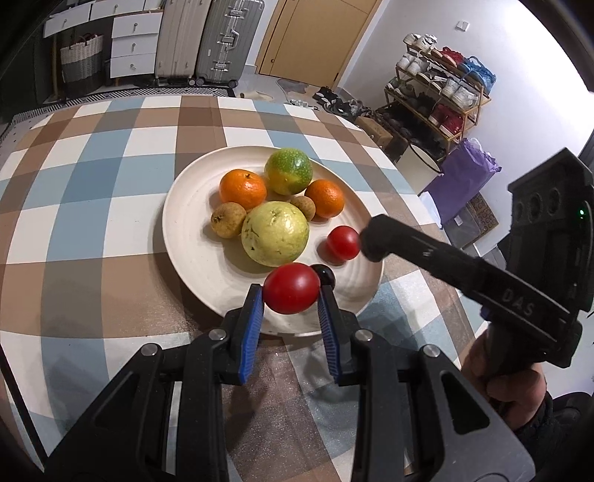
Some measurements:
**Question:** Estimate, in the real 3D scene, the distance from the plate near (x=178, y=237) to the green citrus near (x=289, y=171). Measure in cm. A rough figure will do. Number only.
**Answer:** 13

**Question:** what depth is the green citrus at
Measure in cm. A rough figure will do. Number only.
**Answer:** 24

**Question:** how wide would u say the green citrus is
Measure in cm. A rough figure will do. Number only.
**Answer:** 5

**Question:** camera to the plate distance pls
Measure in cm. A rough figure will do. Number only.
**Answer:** 19

